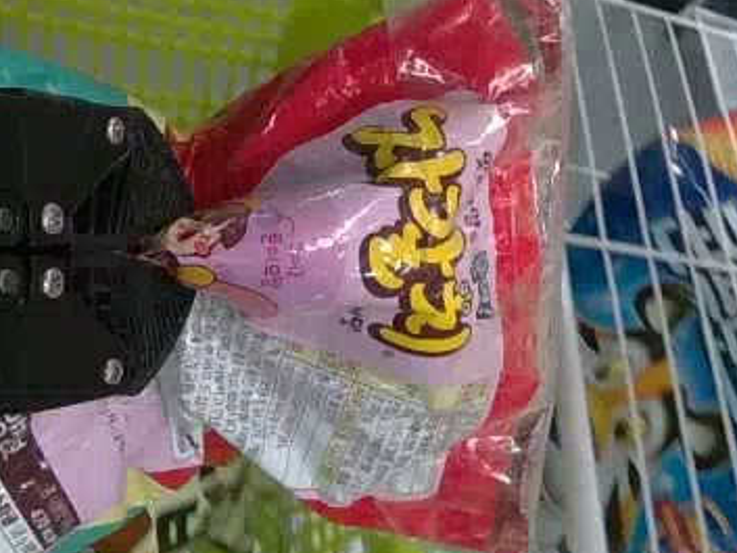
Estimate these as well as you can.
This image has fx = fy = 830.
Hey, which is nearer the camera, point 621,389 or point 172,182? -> point 172,182
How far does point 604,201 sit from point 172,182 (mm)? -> 383 mm
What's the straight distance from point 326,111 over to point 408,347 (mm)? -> 58 mm
